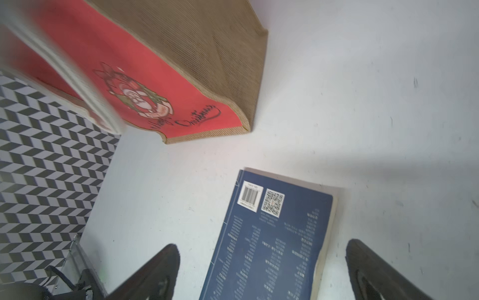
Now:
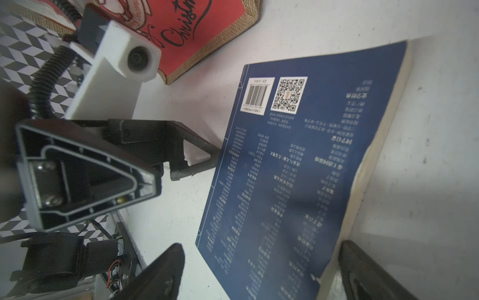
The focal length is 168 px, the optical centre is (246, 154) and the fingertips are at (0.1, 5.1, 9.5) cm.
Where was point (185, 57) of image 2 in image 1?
[188, 133]
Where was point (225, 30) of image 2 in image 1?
[226, 129]
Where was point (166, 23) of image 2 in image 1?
[182, 118]
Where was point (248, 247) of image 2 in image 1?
out of view
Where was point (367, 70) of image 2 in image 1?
[316, 203]
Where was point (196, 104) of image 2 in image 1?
[195, 172]
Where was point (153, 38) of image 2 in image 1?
[167, 122]
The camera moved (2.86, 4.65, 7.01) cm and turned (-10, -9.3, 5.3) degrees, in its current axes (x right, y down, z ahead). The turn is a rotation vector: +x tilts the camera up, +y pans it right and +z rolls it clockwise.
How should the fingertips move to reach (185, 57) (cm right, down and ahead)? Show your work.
Match in image 1: (188, 133)
Lens distortion: small, but non-square pixels can throw off triangulation
Depth by eye: about 23.2 cm
Right of the camera: about -8.5 cm
Down from the camera: about -12.4 cm
From the fingertips = (right, down, depth) - fingertips = (-8.5, -12.4, 23.2) - (0.1, 5.1, 9.5) = (-8.6, -17.5, 13.7) cm
Between the fingers? no
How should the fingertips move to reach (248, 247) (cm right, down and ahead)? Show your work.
Match in image 1: out of view, so can't triangulate
Depth by eye: about 12.8 cm
Right of the camera: about 0.1 cm
Down from the camera: about 6.6 cm
From the fingertips = (right, down, depth) - fingertips = (0.1, 6.6, 12.8) - (0.1, 5.1, 9.5) = (0.0, 1.5, 3.3) cm
Between the fingers? no
